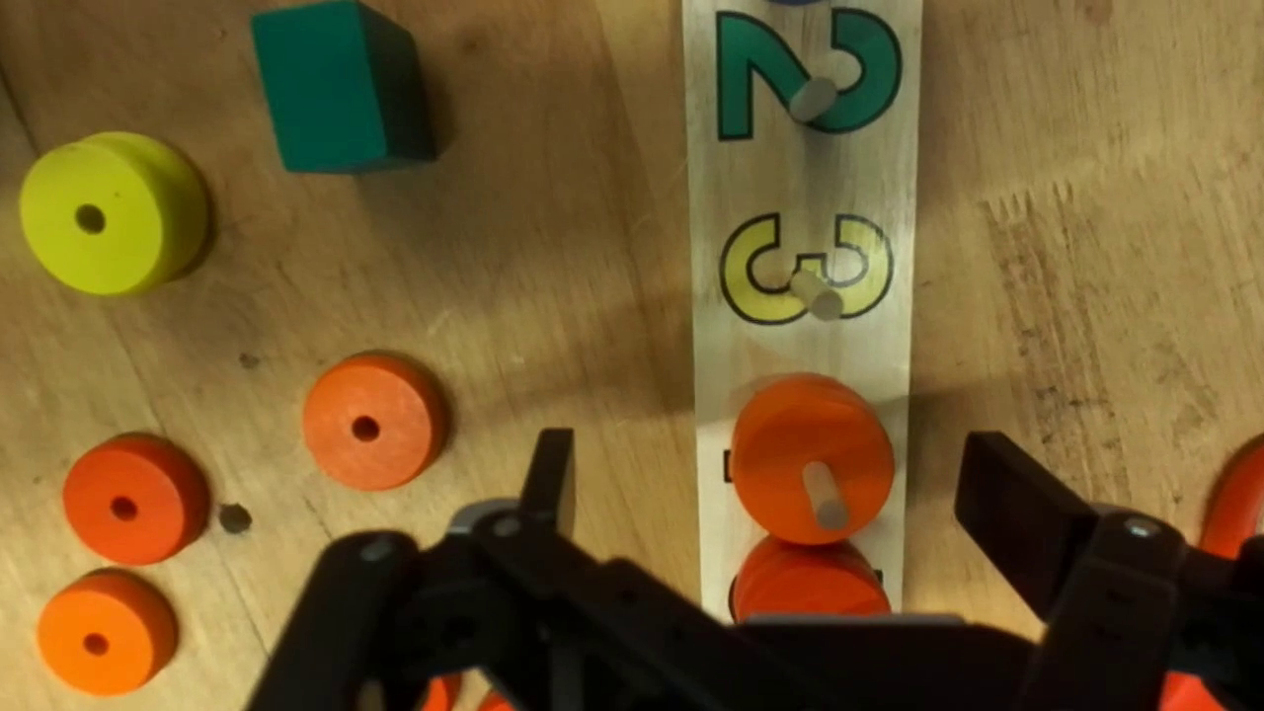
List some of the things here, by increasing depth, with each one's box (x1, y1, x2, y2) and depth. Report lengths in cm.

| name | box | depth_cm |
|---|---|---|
| green wooden block | [252, 0, 435, 173] | 15.1 |
| orange wooden cylinder | [729, 374, 895, 545] | 16.4 |
| wooden number peg board | [683, 0, 922, 619] | 16.6 |
| yellow wooden cylinder | [20, 132, 208, 295] | 17.4 |
| orange wooden cylinder | [731, 537, 891, 623] | 17.5 |
| orange wooden cylinder | [303, 354, 448, 491] | 20.0 |
| orange wooden cylinder | [37, 570, 178, 696] | 21.3 |

